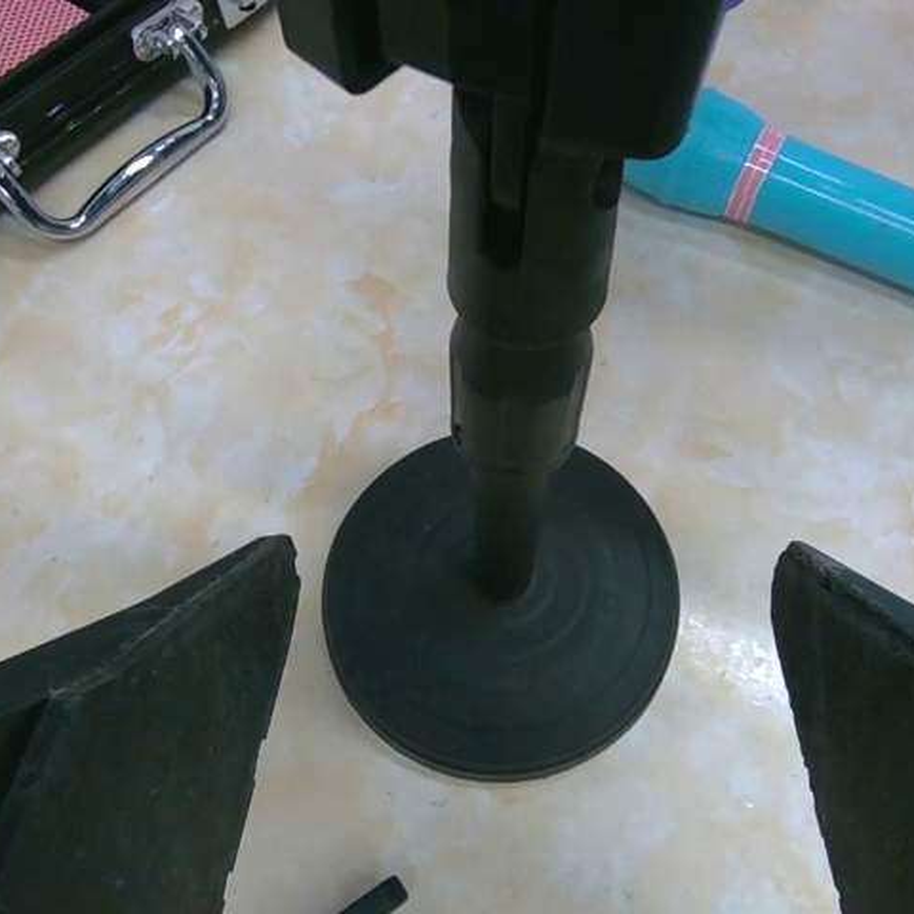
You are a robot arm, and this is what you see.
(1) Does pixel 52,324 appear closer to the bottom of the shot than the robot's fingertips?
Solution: no
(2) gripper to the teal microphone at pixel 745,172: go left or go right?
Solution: right
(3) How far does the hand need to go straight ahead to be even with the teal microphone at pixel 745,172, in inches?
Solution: around 7.7 in
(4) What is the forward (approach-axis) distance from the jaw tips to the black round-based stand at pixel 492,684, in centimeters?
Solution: around 2.1 cm
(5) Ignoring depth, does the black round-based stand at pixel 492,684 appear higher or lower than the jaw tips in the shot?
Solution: lower
